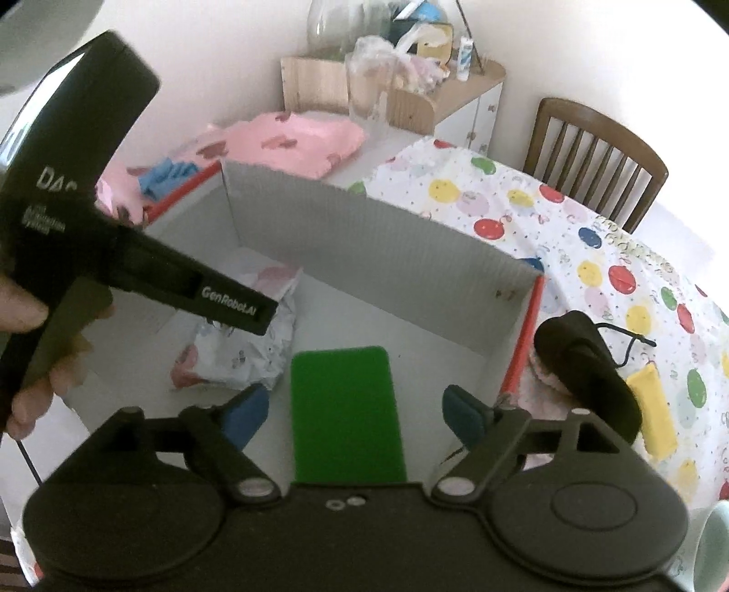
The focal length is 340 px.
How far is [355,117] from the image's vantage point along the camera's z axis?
1.507 ft

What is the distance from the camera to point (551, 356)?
22.7cm

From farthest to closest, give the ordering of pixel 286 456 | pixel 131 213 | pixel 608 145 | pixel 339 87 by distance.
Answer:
pixel 608 145 > pixel 339 87 > pixel 131 213 > pixel 286 456

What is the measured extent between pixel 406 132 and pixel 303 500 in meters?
0.559

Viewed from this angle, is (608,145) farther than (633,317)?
Yes

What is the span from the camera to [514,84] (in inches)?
31.49

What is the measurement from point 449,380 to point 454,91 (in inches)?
25.64

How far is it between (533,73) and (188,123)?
3.124ft

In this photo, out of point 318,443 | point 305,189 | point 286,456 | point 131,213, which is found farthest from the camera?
point 131,213

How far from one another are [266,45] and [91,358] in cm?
63.0

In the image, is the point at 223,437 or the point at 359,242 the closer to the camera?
the point at 223,437

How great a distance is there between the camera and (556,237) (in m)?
0.363

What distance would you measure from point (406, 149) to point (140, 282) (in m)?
0.451

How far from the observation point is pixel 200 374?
22.1cm

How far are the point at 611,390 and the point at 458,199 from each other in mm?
291

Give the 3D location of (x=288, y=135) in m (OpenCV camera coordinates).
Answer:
(-0.106, -0.264, 0.456)

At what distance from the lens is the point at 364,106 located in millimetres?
450

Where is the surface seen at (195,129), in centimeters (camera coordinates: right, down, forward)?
(-29.3, -32.6, 49.5)

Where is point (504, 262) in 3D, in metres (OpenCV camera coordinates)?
(0.091, -0.030, 0.196)

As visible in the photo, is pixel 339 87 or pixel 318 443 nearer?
pixel 318 443

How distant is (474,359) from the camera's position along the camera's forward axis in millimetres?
267

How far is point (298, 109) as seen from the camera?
611 mm

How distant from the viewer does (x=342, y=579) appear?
0.036m
